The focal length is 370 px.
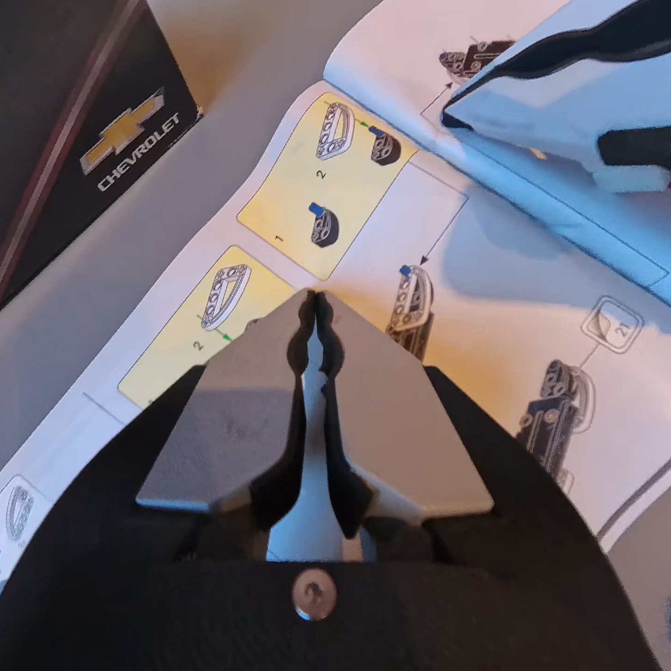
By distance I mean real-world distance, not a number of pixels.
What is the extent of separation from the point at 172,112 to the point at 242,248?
0.212ft

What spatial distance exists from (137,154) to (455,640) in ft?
0.61

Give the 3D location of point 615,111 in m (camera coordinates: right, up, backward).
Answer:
(0.074, 0.060, -0.103)

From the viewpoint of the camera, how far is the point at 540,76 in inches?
4.66

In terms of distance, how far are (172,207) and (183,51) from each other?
7.8cm

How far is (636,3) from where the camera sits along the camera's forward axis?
0.10 metres

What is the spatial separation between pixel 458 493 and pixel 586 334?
0.362 feet

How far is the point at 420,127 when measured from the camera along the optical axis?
15.6 cm

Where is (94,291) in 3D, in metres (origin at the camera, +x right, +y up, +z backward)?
(-0.106, 0.019, -0.157)

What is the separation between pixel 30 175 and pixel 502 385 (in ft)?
0.62

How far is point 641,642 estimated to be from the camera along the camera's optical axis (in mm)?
51

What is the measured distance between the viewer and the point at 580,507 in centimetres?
14.0

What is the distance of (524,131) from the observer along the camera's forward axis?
125 mm

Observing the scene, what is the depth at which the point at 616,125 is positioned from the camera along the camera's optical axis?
10.3 centimetres

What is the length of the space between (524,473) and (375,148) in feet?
0.45

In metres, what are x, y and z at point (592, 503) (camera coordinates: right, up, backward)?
(0.091, -0.060, -0.140)

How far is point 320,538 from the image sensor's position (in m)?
0.14

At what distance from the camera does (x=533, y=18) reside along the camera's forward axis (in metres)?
0.17
